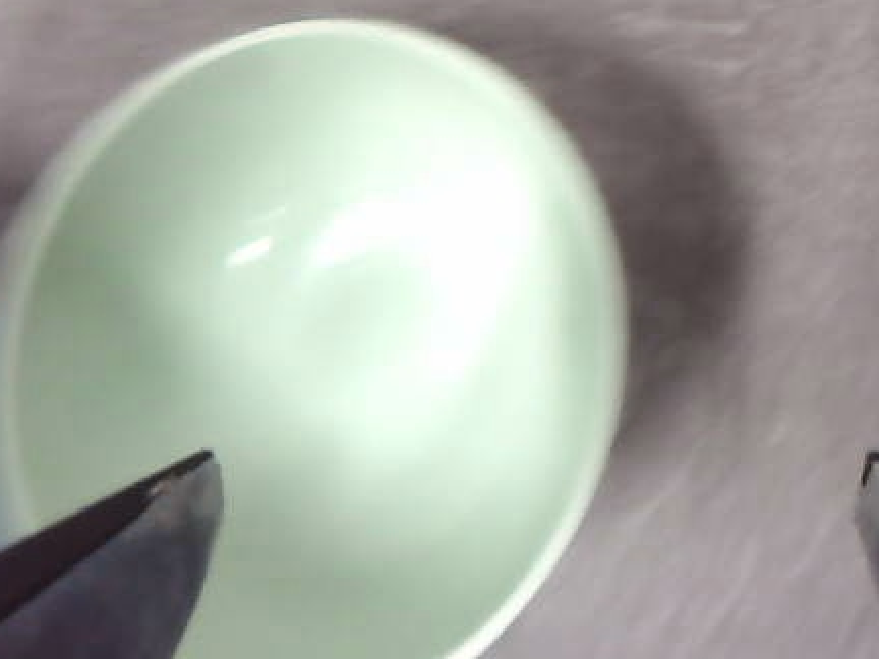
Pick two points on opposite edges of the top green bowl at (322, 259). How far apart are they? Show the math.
True size ≈ 12.9 cm
Edge pixels: (94, 122), (513, 615)
Size in pixels = √((513 − 94)² + (615 − 122)²) = 647 px
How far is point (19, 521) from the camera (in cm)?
17.7
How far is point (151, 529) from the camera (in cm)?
9.1
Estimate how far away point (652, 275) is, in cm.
21.7
